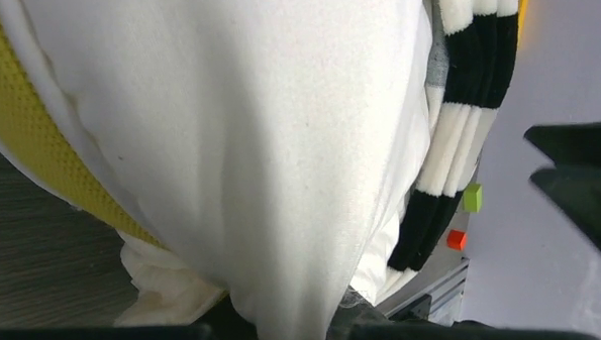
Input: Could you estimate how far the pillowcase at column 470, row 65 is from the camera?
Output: Around 29.1 cm.
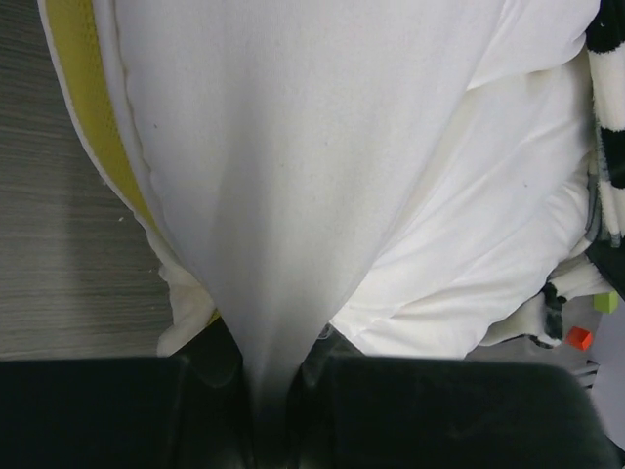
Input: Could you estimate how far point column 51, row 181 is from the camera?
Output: Around 25.8 cm.
